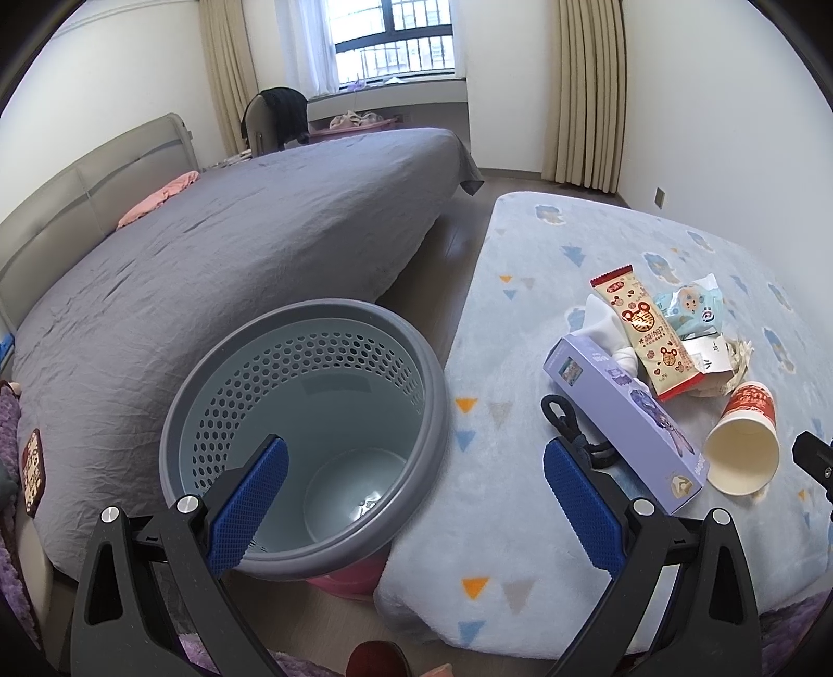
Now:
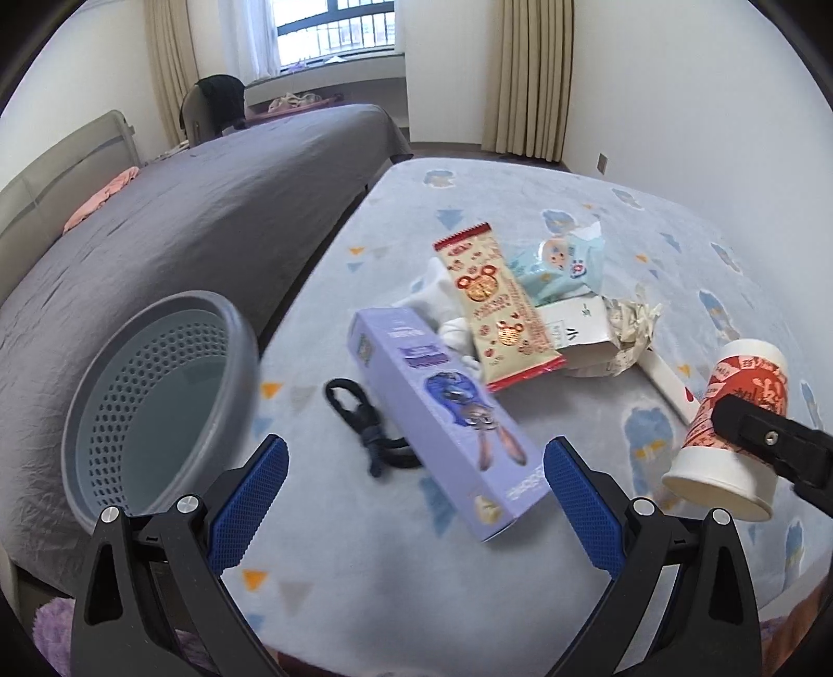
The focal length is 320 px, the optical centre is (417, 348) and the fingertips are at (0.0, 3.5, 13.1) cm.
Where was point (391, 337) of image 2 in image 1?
[595, 360]
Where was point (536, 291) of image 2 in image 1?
[676, 329]
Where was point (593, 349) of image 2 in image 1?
[719, 375]
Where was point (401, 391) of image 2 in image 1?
[613, 404]
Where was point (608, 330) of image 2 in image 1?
[730, 362]
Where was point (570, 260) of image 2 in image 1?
[701, 306]
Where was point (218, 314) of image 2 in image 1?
[384, 326]
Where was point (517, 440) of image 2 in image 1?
[685, 437]
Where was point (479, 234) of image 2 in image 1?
[625, 274]
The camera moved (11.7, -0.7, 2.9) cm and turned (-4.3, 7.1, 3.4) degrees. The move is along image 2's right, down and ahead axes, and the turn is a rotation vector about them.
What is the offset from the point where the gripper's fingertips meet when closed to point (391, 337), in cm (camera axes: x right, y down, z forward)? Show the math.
In image 1: (595, 360)
Lens distortion: too large to triangulate
Depth by eye ~ 18.8 cm
Right of the camera = (x - centre x) * depth / focal length = (391 - 417) * 18.8 / 320 = -1.5 cm
Down from the camera = (y - centre y) * depth / focal length = (337 - 348) * 18.8 / 320 = -0.6 cm
Offset = (right, down, depth) - fingertips = (-1.5, -0.6, 18.8) - (0.0, 3.5, 13.1) = (-1.5, -4.1, 5.7) cm
Would the fingertips close on that exact spot? no
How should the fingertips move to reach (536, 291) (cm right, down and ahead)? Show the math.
In image 1: (676, 329)
Lens distortion: too large to triangulate
Depth by eye ~ 20.6 cm
Right of the camera ~ 8.1 cm
Down from the camera ~ -3.9 cm
Offset = (right, down, depth) - fingertips = (8.1, -3.9, 20.6) - (0.0, 3.5, 13.1) = (8.1, -7.4, 7.5) cm
Would the fingertips close on that exact spot? no
